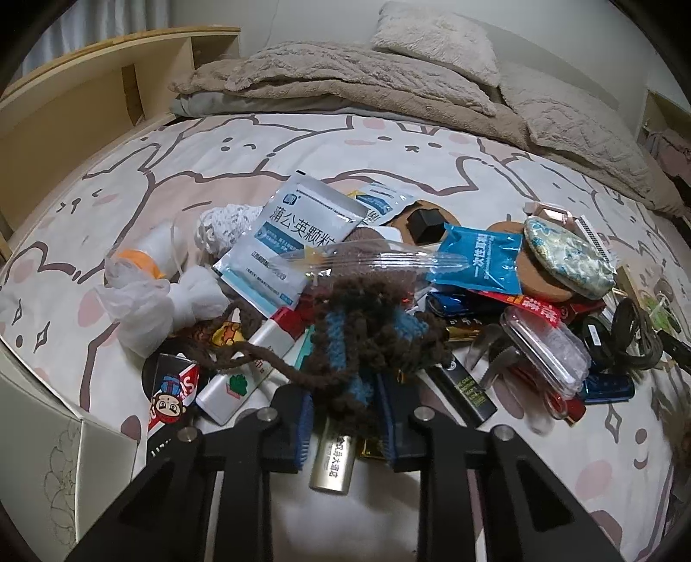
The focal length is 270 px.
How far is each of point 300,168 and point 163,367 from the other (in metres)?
0.28

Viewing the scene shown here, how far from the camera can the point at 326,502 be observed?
9.9 cm

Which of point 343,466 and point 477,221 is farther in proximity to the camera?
point 477,221

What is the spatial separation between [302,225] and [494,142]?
1.750 feet

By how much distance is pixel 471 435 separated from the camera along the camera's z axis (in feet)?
0.21

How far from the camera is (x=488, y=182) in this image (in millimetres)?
304

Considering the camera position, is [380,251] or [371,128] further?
[371,128]

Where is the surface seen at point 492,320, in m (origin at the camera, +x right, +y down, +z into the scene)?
(0.097, 0.016, 0.152)

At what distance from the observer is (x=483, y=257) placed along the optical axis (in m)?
0.16

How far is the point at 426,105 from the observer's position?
46.5 cm

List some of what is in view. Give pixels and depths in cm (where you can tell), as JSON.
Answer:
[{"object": "clear plastic bag", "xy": [367, 261]}, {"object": "brown-and-blue crocheted pouch", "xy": [367, 341], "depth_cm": 9.9}]

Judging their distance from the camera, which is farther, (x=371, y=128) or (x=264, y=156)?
(x=371, y=128)

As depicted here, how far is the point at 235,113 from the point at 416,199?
53.5cm

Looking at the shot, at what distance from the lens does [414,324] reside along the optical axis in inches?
4.35

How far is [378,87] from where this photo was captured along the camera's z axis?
0.46 metres

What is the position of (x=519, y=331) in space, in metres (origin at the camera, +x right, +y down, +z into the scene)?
(0.103, 0.021, 0.128)

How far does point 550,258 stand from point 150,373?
0.27 meters

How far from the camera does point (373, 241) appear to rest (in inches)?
6.14
